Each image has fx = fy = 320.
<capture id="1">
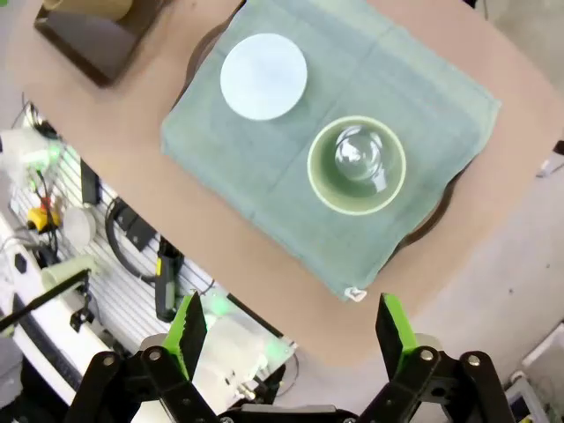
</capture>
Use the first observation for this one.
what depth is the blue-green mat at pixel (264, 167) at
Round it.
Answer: It's 0.45 m away.
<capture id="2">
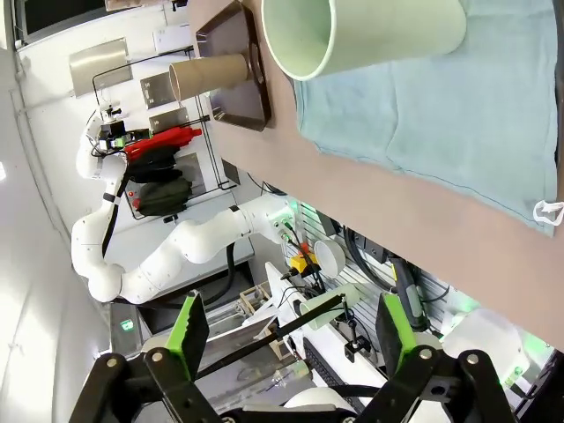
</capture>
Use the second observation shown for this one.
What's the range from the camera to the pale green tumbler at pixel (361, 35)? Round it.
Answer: Around 0.16 m.
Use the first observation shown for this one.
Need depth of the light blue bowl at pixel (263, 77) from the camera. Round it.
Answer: The depth is 0.37 m.
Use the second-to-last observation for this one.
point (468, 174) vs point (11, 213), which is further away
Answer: That's point (11, 213).
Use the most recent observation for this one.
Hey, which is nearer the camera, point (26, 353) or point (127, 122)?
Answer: That would be point (26, 353).
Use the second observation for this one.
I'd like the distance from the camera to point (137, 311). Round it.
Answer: It's 4.23 m away.
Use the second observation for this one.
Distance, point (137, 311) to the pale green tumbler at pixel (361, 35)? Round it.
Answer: About 4.87 m.
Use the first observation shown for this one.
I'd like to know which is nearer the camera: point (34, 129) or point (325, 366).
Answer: I'd say point (34, 129).
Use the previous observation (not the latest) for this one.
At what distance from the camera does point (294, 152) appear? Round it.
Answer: Depth: 0.44 m.
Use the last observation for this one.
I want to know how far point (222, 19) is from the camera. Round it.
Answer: I'd estimate 0.63 m.
